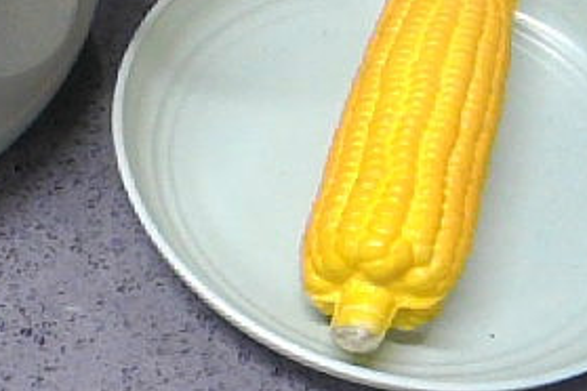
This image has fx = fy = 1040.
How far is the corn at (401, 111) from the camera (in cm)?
31.4
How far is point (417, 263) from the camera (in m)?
0.297
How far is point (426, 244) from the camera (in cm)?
29.6
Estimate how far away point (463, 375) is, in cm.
30.7
